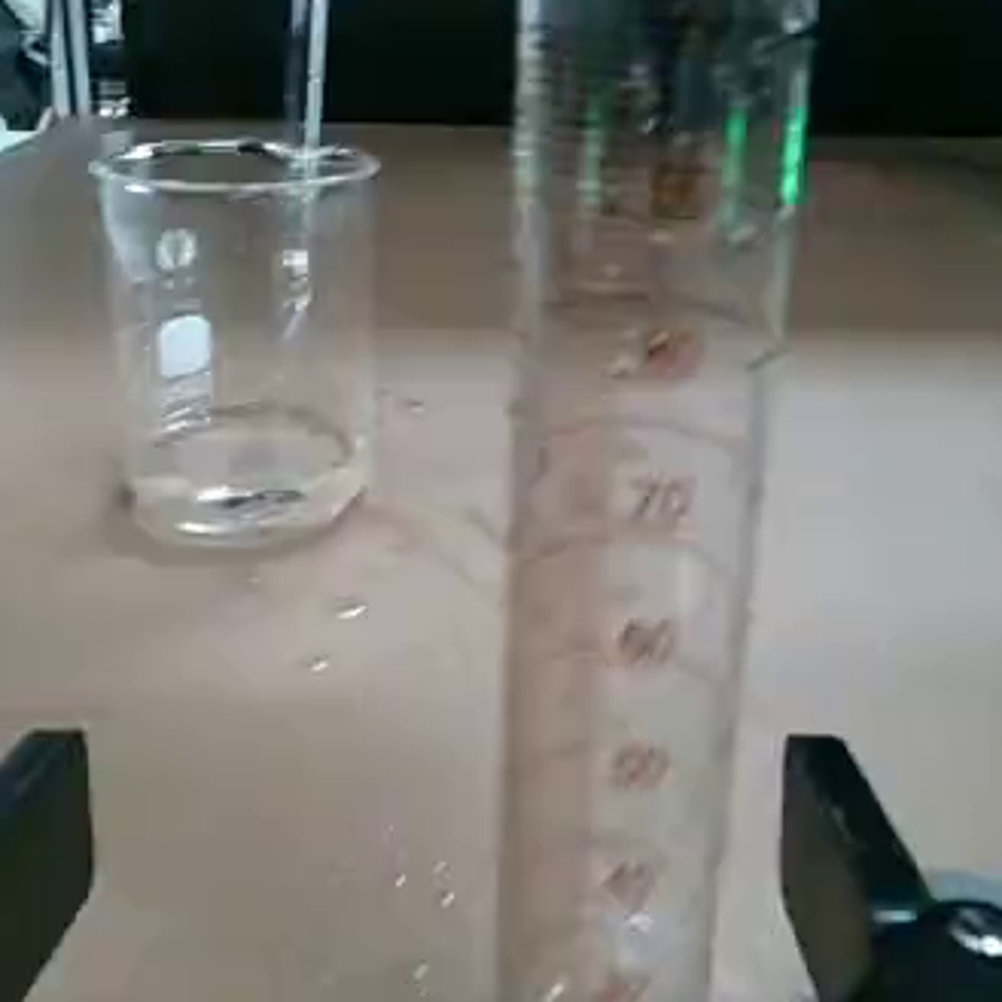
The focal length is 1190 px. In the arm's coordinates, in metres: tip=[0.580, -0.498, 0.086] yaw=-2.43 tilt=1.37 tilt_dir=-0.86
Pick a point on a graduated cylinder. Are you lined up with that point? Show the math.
Graduated cylinder: at (668, 385)
Going straight down, the gripper lands: below the picture
Offset right in the picture ≈ 0.026 m
Offset up in the picture ≈ -0.012 m, after correcting for the viewing angle (in raw pixels, the point is above the landing spot)
Picture right, in the arm's axes = (cos(yaw), sin(yaw)) = (cos(-2.43), sin(-2.43)) = (-0.757, -0.653)
Picture up, in the arm's axes = (-sin(yaw), cos(yaw)) = (0.653, -0.757)
Move = offset right * picture right + offset up * picture up = 0.026 * (-0.757, -0.653) + (-0.012) * (0.653, -0.757) = (-0.028, -0.008) m
New position = tip + move = (0.580, -0.498) + (-0.028, -0.008) = (0.552, -0.506) m
Distance to move = sqrt((-0.028)^2 + (-0.008)^2) = 0.029 m
Lined up (within 0.02 m)? 0.029 >= 0.02, so no
